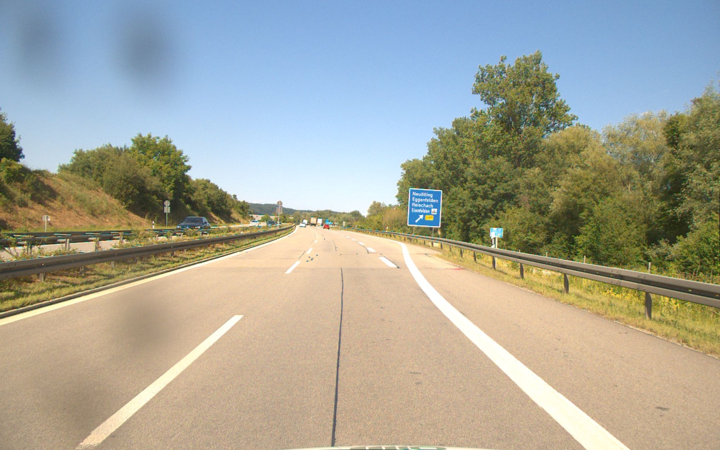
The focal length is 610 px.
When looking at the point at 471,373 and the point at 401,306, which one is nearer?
the point at 471,373

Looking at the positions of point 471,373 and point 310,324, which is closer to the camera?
point 471,373

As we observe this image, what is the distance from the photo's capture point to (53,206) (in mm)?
56849

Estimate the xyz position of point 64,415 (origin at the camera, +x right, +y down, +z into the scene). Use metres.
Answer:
(-2.45, 1.50, 4.92)

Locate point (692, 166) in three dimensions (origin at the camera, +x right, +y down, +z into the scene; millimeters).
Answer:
(19811, -3177, 36689)

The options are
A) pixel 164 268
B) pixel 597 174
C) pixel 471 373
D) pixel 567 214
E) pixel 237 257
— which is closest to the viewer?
pixel 471 373

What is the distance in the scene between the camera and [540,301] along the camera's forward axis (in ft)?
40.0

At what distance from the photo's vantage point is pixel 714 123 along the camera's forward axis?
34.9m

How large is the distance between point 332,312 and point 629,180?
55645 mm

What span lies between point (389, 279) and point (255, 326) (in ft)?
26.8

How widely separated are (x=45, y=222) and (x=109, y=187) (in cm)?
3068

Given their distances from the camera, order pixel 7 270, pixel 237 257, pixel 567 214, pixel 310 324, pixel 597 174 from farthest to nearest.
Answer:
pixel 567 214 > pixel 597 174 > pixel 237 257 > pixel 7 270 > pixel 310 324

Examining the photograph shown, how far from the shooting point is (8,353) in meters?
7.28

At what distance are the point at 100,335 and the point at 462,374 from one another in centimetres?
524

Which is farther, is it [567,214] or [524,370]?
[567,214]

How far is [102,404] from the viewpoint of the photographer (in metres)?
5.21

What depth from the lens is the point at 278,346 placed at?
7.71 metres

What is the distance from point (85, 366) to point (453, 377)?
4.00 metres

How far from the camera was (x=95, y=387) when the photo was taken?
5848 millimetres

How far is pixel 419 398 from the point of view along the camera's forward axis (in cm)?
545

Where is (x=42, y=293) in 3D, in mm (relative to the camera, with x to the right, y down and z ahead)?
(-6328, 1349, 11860)

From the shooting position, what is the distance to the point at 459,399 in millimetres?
5324

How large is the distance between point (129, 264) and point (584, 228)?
40414mm
